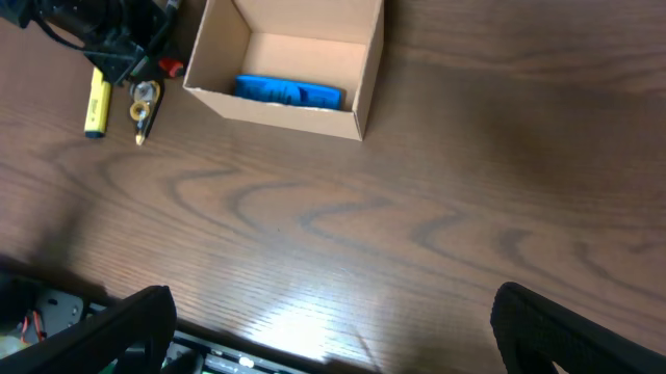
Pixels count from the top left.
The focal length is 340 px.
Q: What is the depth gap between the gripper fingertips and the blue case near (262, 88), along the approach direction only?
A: Roughly 36.3 cm.
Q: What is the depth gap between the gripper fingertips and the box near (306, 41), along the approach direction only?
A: Roughly 42.2 cm.
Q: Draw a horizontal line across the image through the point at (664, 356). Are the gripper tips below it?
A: No.
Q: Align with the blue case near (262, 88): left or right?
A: Left.
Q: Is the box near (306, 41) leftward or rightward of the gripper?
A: Left.
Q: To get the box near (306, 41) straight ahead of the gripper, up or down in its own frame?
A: Up.
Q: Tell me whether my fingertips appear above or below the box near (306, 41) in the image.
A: Below.
